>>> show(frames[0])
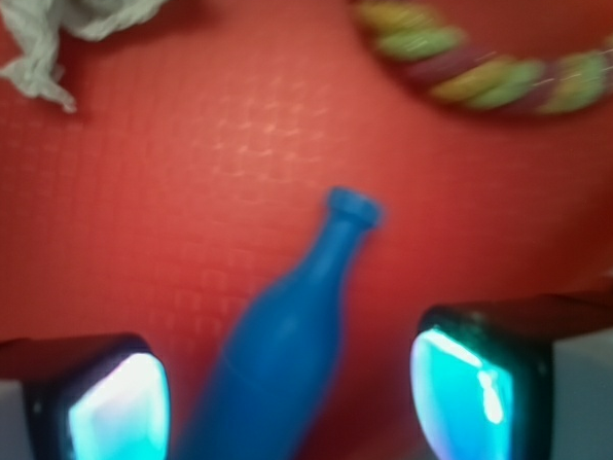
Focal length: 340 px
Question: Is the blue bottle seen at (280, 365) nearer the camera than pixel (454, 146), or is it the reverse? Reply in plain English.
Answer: Going with the blue bottle seen at (280, 365).

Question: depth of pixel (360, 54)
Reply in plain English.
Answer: Somewhere near 12.1 cm.

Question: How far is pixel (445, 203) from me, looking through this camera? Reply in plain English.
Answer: That's 12.1 cm.

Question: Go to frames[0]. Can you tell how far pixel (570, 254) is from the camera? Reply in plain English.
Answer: The depth is 12.1 cm.

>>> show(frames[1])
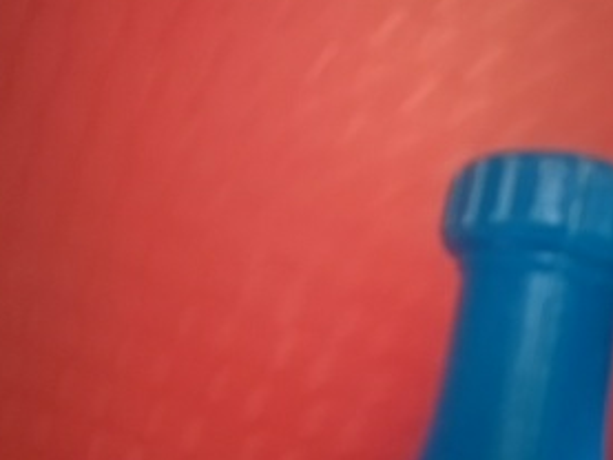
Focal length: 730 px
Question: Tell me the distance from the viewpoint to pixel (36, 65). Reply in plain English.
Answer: Around 14.0 cm.

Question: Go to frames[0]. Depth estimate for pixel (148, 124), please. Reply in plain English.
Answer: 11.8 cm.

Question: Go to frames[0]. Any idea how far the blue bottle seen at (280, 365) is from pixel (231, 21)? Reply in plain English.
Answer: Close to 11.7 cm.

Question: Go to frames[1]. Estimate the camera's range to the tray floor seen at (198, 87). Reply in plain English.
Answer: Close to 13.4 cm.

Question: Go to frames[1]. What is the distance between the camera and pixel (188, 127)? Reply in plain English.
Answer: Approximately 13.4 cm.

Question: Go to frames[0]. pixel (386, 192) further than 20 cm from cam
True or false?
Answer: false

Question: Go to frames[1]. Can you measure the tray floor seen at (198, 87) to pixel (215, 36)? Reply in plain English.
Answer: Just about 0.9 cm.

